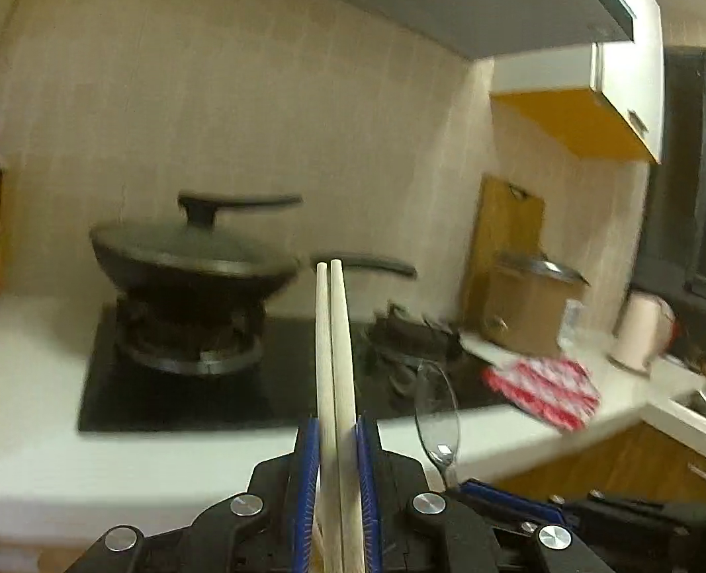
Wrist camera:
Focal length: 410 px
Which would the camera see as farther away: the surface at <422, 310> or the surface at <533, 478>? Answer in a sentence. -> Out of the surface at <422, 310> and the surface at <533, 478>, the one further from the camera is the surface at <422, 310>.
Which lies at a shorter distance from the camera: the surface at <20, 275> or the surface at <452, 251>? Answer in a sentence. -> Of the surface at <452, 251> and the surface at <20, 275>, the one nearer the lens is the surface at <20, 275>.
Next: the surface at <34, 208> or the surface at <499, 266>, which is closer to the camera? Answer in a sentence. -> Between the surface at <499, 266> and the surface at <34, 208>, the nearer to the camera turns out to be the surface at <34, 208>.
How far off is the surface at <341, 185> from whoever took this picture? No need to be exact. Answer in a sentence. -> From the lens, the surface at <341, 185> is about 930 mm away.
